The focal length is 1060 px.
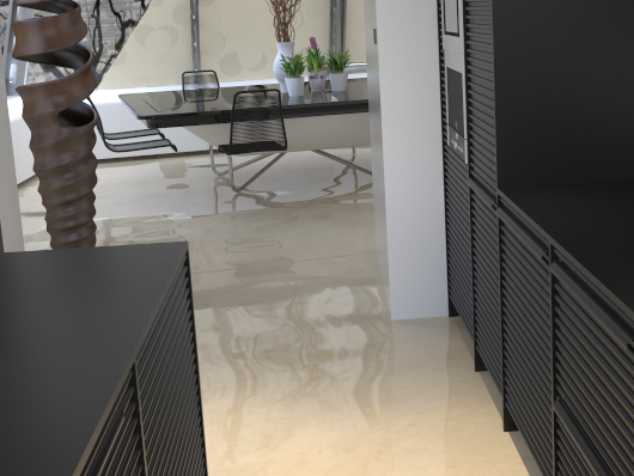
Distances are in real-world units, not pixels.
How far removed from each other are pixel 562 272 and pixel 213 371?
221 cm

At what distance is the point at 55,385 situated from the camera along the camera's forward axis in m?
1.84

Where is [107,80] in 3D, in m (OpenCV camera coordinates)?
(-2.22, -1.67, 11.42)

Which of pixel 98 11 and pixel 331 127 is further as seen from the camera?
pixel 98 11

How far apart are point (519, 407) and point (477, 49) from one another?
1.27 m

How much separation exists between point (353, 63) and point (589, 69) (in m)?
8.68

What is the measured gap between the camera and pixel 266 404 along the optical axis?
4.06 m

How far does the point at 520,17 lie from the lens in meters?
3.34

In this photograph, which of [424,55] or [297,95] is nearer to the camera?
[424,55]

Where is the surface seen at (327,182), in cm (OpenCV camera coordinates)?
(9, -48, 911)

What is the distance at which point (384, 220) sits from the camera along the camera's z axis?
201 inches

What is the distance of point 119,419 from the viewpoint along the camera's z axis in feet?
6.03

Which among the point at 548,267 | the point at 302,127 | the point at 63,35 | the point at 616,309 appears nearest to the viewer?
the point at 616,309

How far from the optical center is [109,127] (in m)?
11.0

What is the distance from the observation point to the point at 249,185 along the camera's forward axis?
9.17 meters

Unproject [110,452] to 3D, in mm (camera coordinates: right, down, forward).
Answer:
(-336, 351, 1773)

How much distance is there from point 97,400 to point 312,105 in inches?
254

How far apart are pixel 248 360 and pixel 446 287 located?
104 cm

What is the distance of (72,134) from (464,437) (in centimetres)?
387

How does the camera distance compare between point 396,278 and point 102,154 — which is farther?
point 102,154

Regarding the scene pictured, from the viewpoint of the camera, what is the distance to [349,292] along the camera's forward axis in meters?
5.56

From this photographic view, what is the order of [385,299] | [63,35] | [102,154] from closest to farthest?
[385,299] → [63,35] → [102,154]

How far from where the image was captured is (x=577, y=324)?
2539mm
